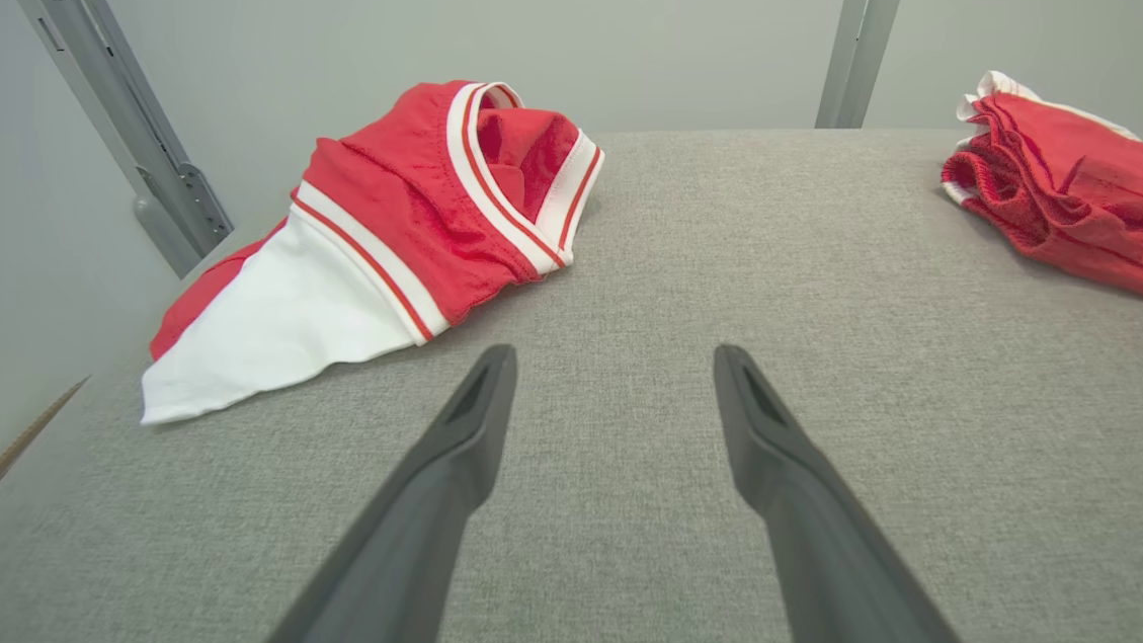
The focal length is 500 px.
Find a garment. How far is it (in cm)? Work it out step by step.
Location: (439, 198)
Endpoints: (155, 358), (577, 129)
Span in pixels = √((577 − 155)² + (358 − 129)²) = 480 px
Actual span ≈ 24.0 cm
Depth = focal length × actual span ÷ span in pixels = 500 × 24.0 ÷ 480 = 25.0 cm
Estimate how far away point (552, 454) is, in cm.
19.4
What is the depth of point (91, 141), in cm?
56.9
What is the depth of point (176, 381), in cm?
21.5
